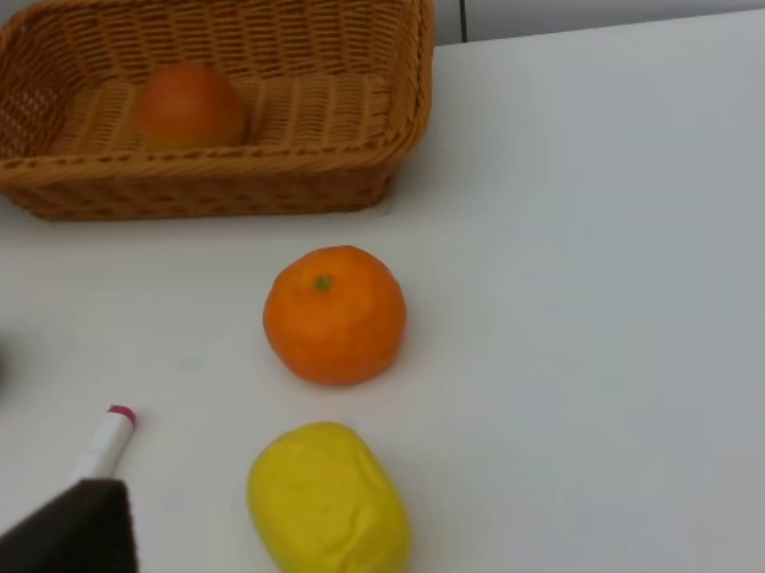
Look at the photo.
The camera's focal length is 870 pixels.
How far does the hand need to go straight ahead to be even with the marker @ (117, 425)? Roughly 280 millimeters
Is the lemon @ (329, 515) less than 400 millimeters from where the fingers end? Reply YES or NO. YES
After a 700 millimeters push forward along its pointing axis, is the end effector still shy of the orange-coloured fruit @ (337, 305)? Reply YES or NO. NO
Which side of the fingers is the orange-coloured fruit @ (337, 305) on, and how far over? 50 millimeters to the left
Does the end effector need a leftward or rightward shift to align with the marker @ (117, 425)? Left
